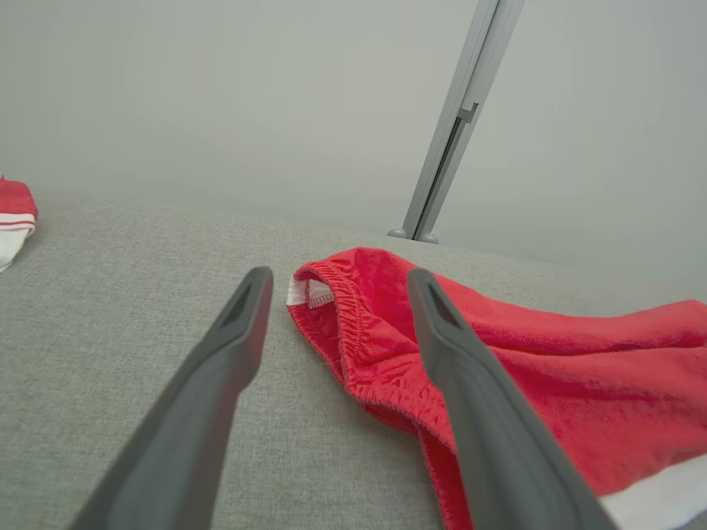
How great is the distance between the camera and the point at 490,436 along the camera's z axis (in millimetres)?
62

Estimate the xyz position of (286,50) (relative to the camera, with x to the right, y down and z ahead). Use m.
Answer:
(-0.107, -0.342, 0.556)

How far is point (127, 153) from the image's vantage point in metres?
0.628

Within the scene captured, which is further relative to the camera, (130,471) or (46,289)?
(46,289)

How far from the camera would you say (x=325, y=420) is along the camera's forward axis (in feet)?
0.651

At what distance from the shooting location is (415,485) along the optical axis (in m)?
0.181

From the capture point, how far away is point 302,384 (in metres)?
0.214

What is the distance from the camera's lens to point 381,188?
27.30 inches

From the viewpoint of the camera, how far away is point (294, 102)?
0.599 metres

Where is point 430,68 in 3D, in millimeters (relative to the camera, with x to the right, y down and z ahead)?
(128, -327, 583)

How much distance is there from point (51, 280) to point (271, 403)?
0.181m

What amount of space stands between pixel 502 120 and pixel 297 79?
1.207ft

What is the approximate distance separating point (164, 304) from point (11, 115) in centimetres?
63.8

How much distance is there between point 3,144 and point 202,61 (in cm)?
40.4

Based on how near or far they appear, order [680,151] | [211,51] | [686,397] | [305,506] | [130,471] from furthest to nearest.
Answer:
[680,151] > [211,51] > [686,397] > [305,506] > [130,471]

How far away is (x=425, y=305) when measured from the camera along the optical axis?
8.9cm

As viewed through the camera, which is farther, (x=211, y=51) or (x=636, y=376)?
(x=211, y=51)

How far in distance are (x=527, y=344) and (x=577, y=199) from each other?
624mm

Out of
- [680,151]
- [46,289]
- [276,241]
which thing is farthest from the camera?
[680,151]

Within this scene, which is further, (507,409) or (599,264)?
(599,264)

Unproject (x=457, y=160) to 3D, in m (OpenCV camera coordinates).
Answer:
(0.198, -0.199, 0.679)

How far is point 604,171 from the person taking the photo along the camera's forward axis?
697mm

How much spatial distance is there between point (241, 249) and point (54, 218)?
0.551 feet
